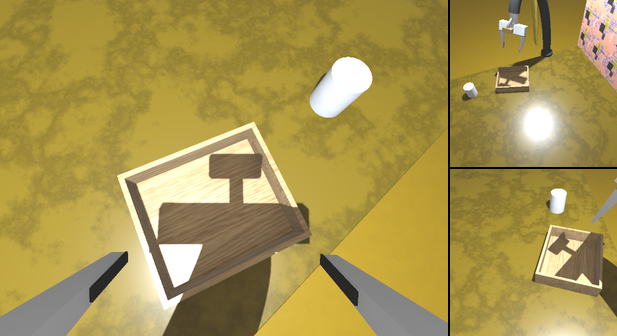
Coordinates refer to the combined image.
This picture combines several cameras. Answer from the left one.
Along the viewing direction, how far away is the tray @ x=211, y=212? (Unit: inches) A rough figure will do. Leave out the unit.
14

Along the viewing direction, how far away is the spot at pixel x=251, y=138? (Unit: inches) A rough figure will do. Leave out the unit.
14

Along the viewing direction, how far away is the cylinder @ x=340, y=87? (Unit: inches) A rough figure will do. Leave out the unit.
13

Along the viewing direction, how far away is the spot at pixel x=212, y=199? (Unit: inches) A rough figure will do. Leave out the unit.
14

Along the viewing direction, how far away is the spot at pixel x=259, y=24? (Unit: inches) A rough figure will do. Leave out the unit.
18

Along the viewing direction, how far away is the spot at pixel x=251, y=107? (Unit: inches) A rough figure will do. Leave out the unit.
16

